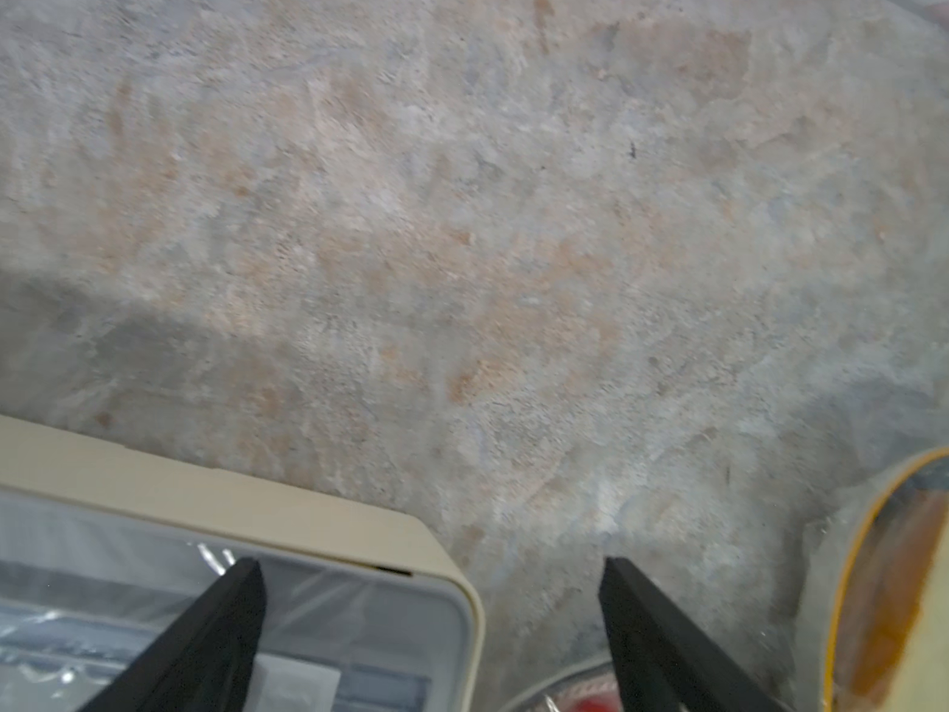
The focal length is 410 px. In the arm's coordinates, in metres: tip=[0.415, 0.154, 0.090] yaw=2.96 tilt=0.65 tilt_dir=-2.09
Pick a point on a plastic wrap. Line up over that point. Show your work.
Plastic wrap: at (878, 581)
Where the gripper would land: (396, 503)
Gap right in the picture ≈ 0.225 m
Gap up in the picture ≈ -0.037 m
Picture right, in the arm's axes = (cos(yaw), sin(yaw)) = (cos(2.96), sin(2.96)) = (-0.984, 0.181)
Picture up, in the arm's axes = (-sin(yaw), cos(yaw)) = (-0.181, -0.984)
Move = gap right × picture right + gap up × picture up = 0.225 × (-0.984, 0.181) + (-0.037) × (-0.181, -0.984) = (-0.215, 0.077) m
New position = tip + move = (0.415, 0.154) + (-0.215, 0.077) = (0.200, 0.231) m
Length of the move = √((-0.215)² + 0.077²) = 0.228 m
Already lined up (within 0.02 m)? 0.228 ≥ 0.02, so no
